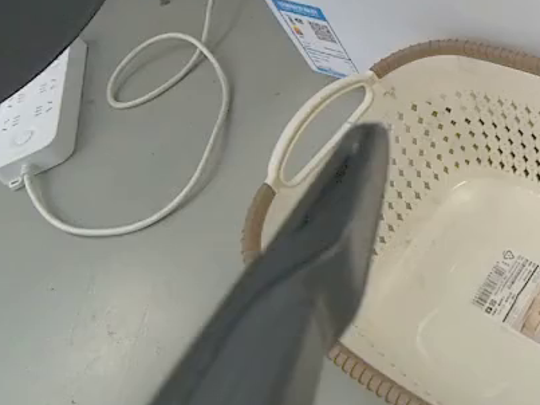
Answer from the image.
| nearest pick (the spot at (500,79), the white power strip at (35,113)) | the spot at (500,79) |
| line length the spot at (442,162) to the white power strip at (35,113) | 57 cm |
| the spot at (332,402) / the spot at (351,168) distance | 49 cm |
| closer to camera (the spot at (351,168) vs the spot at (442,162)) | the spot at (351,168) |
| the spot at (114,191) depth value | 84 cm |
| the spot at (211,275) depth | 70 cm |
